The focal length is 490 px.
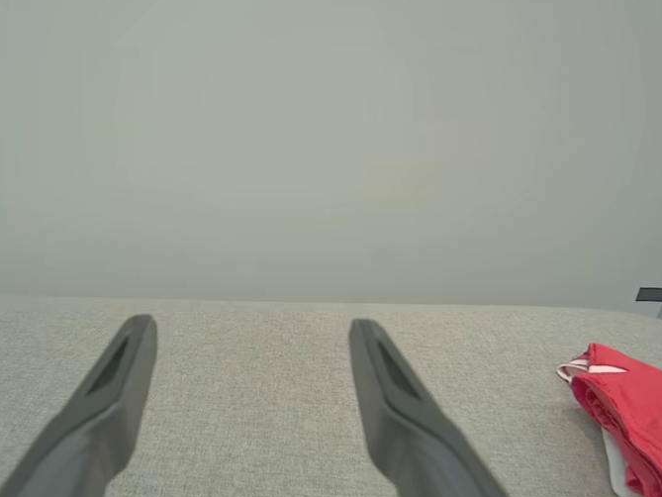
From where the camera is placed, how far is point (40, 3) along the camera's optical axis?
0.560 metres

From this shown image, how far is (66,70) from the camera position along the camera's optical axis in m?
0.591

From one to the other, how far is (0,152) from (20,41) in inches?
6.27

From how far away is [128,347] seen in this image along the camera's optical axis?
0.292 ft

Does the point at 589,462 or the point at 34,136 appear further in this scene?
the point at 34,136

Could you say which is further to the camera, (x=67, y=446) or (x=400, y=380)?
(x=400, y=380)

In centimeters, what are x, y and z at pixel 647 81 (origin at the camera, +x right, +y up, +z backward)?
(34.1, 18.1, -61.0)

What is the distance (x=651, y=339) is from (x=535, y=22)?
1.136 ft

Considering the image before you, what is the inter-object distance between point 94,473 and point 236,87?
1.941 ft

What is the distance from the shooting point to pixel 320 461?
27.7 cm

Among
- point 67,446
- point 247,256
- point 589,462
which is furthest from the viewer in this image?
point 247,256

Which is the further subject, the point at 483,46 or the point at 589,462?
the point at 483,46

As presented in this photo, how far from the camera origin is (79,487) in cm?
6.1

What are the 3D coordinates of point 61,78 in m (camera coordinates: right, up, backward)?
(-0.348, 0.224, -0.595)

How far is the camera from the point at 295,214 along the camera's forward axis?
2.183ft

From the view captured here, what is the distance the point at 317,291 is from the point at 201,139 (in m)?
0.267

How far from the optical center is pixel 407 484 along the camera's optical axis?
77 mm

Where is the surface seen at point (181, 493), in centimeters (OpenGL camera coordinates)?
(-8.0, -13.3, -24.5)

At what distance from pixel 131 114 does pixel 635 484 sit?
617 mm

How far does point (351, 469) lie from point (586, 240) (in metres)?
0.530

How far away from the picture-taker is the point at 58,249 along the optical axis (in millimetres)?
689

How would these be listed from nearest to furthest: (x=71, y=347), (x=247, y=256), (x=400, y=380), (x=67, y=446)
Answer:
(x=67, y=446), (x=400, y=380), (x=71, y=347), (x=247, y=256)

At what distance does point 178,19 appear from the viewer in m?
0.573
